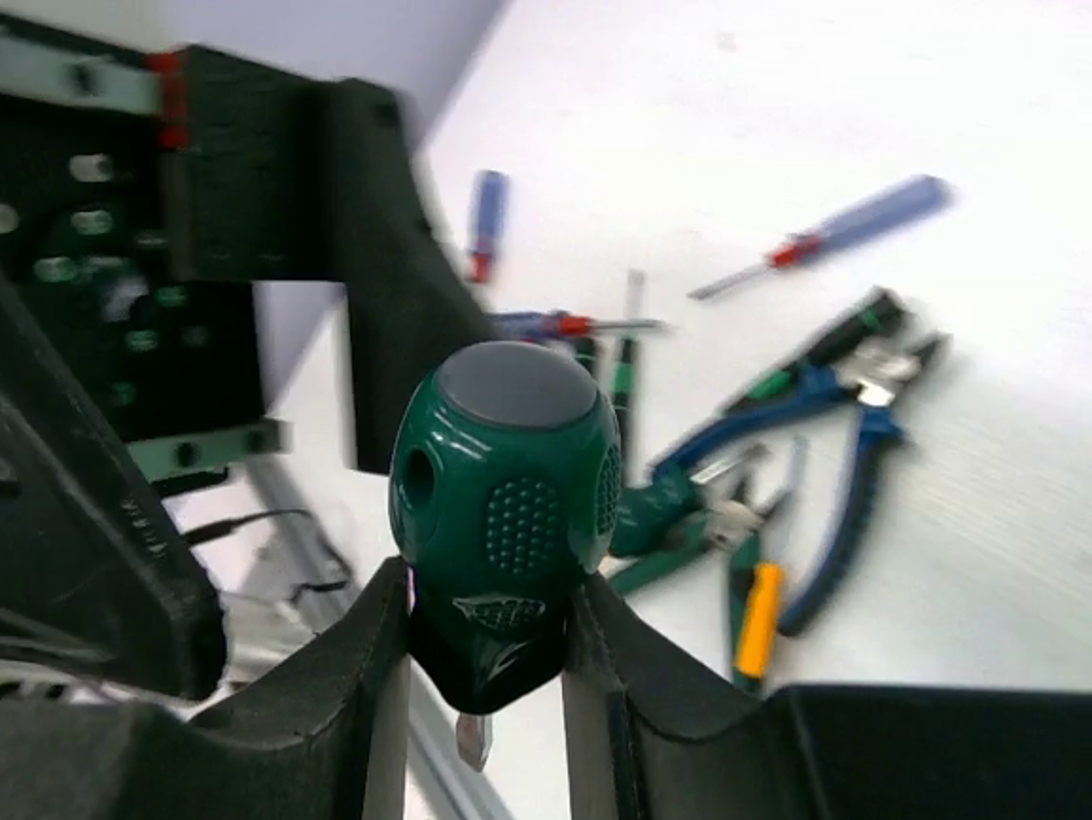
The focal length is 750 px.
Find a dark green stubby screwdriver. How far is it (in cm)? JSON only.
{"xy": [506, 478], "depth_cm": 10.8}
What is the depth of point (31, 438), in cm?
9.4
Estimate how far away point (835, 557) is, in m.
0.317
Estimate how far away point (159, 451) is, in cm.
16.8
